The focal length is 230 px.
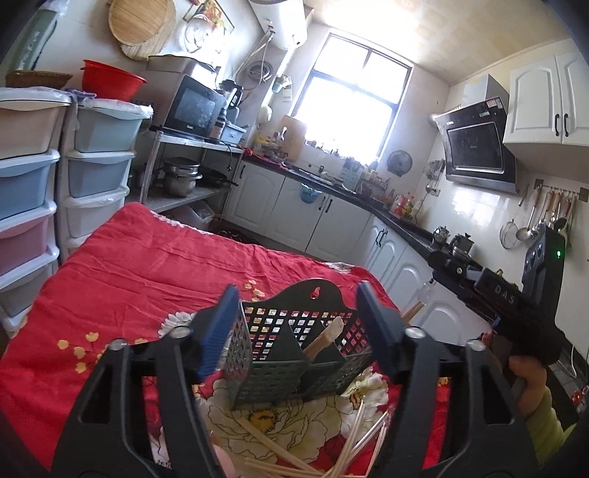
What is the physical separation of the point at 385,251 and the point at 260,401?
1365 mm

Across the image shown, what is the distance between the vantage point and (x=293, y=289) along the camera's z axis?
0.251 m

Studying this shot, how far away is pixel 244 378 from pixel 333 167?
243.6 centimetres

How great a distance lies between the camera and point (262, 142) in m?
2.263

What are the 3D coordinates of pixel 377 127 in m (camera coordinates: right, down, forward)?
(0.975, -1.248, 2.318)

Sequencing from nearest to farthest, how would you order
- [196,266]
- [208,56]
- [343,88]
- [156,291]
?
[156,291] < [196,266] < [208,56] < [343,88]

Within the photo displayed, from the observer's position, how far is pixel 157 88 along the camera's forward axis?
0.714 metres

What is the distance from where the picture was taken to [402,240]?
4.059 ft

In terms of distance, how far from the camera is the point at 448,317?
2.093ft

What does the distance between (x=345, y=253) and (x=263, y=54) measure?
2.097 metres

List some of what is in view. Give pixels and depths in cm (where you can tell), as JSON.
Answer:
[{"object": "dark mesh utensil caddy", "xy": [295, 353]}, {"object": "flowered red cloth", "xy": [147, 279], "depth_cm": 33.5}]

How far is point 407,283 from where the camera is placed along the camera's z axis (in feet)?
3.322

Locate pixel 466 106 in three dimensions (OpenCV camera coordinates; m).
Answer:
(1.271, -0.949, 1.104)

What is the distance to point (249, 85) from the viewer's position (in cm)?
184.0

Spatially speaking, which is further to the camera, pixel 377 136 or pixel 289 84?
pixel 377 136

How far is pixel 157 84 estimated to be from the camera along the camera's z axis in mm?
710

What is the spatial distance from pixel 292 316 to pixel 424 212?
2.205 metres

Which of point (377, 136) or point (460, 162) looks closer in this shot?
point (460, 162)
